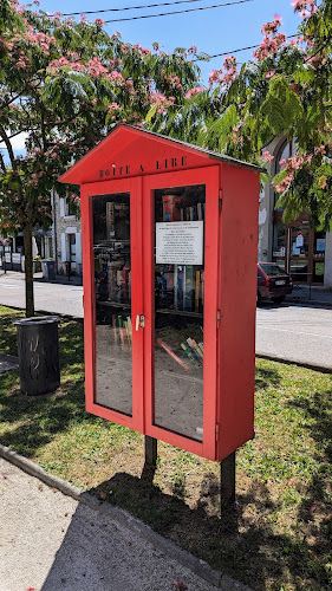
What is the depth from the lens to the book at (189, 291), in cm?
322.5
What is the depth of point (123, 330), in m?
3.693
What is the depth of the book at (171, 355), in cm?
332.4
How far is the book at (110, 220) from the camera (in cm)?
364.3
